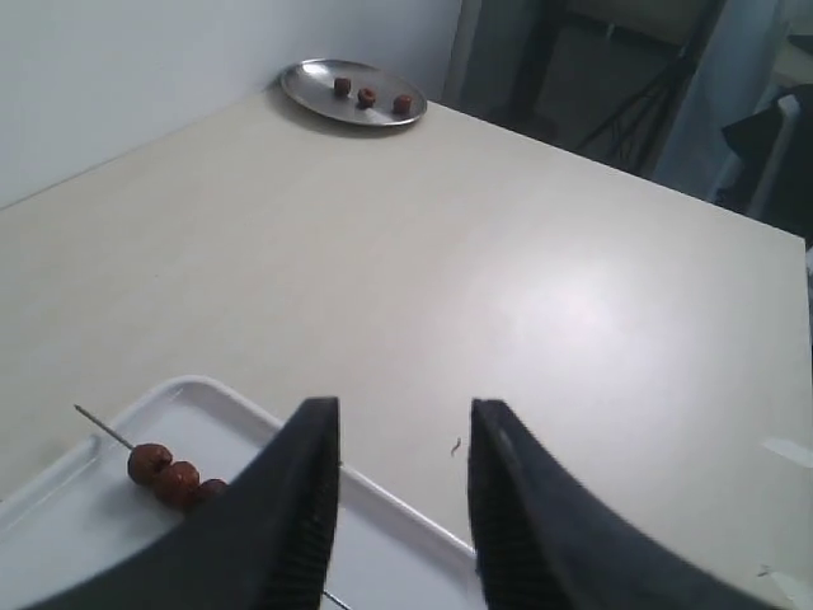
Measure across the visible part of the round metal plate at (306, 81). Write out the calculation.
Physical span ≈ 21.0 cm
Edges: (281, 75), (425, 111)
Apparent span = √((425 − 281)² + (111 − 75)²) = 148 px
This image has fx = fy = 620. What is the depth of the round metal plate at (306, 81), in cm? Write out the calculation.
Distance from the camera = focal length × physical span / apparent span = 620 × 21.0 / 148 = 88.0 cm
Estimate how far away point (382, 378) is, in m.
0.48
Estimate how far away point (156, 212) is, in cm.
60.0
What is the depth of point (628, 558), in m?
0.07
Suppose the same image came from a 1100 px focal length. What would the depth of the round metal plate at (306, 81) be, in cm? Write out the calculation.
Distance from the camera = focal length × physical span / apparent span = 1100 × 21.0 / 148 = 156.1 cm
